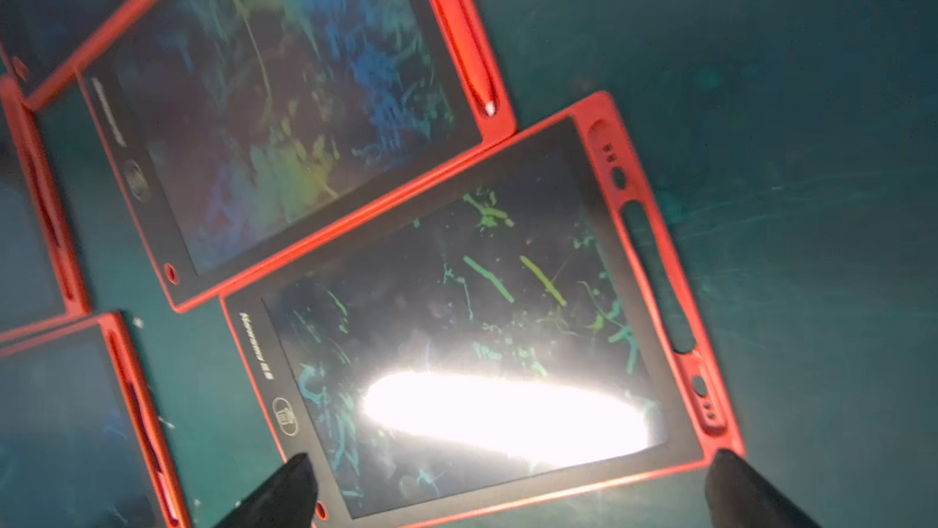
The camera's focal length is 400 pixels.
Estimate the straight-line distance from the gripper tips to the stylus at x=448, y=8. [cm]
16.7 cm in a straight line.
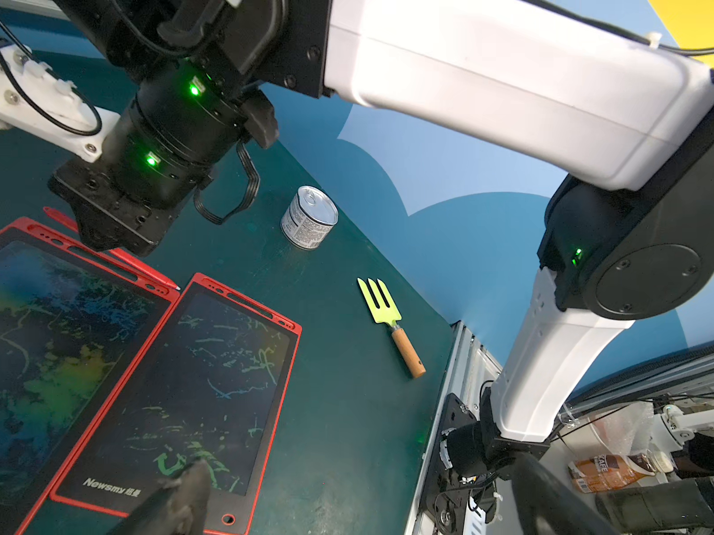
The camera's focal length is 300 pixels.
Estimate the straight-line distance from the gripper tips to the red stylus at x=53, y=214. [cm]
37.5 cm in a straight line.
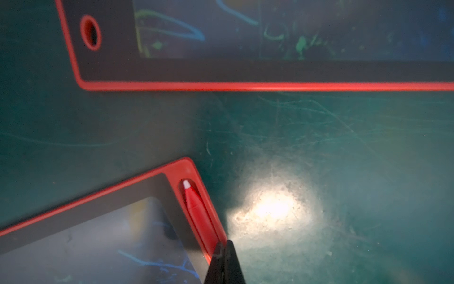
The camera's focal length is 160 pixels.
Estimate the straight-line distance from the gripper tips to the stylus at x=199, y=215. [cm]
2.4 cm in a straight line.
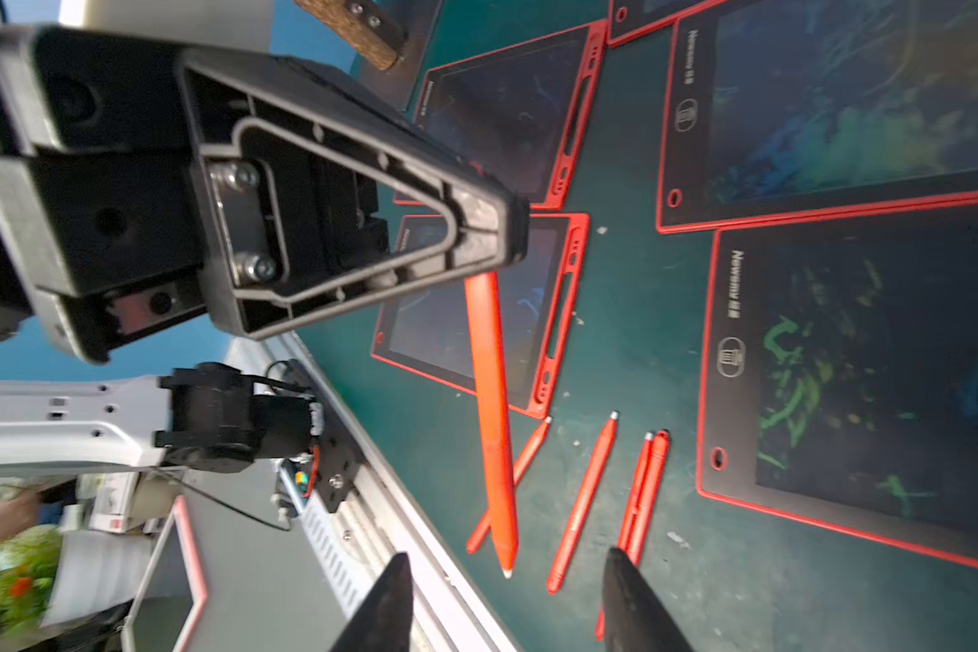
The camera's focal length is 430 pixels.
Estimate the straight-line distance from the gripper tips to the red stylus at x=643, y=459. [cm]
18.5 cm in a straight line.
